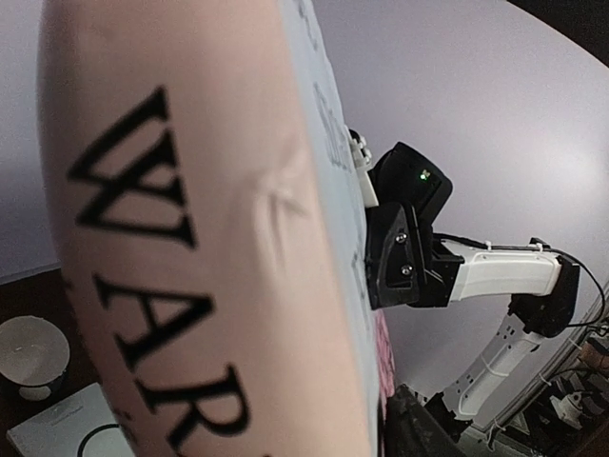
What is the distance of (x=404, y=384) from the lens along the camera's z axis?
0.734 meters

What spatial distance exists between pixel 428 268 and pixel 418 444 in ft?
0.843

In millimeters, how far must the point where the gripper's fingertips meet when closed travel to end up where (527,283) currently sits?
363

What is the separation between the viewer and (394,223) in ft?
0.631

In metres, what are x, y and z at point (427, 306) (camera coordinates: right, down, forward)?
(0.119, 0.070, 0.312)

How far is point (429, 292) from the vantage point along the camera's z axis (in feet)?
0.997

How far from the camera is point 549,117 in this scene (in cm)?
52.2

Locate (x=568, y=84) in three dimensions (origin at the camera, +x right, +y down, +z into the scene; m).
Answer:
(0.560, -0.337, 0.490)

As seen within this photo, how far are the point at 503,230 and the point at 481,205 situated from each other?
0.074 metres

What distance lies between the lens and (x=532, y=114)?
21.05 inches

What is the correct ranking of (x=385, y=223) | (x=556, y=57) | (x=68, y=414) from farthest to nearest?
(x=556, y=57)
(x=68, y=414)
(x=385, y=223)

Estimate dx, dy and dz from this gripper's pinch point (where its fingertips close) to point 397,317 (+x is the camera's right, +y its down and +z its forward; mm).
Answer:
(194, 129, 611)

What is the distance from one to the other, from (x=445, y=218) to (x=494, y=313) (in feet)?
0.821

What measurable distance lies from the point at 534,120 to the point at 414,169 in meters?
0.501

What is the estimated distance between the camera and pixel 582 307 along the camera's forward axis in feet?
1.760

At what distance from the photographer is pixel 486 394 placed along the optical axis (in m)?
0.430

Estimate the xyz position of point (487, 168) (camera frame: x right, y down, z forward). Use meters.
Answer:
(0.365, -0.146, 0.589)

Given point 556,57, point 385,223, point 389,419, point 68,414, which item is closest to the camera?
point 389,419

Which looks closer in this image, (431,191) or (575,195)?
(431,191)

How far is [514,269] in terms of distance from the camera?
0.329 metres

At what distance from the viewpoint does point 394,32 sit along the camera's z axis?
599 millimetres

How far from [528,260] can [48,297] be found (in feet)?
2.364

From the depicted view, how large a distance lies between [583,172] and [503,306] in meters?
0.352

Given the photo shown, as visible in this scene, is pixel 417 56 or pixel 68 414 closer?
pixel 68 414

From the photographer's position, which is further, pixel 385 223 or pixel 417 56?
pixel 417 56

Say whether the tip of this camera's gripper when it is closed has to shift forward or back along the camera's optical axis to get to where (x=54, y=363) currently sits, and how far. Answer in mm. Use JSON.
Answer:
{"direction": "forward", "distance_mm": 190}

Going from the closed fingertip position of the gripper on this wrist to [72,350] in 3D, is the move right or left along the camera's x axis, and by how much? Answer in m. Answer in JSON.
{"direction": "left", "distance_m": 0.358}
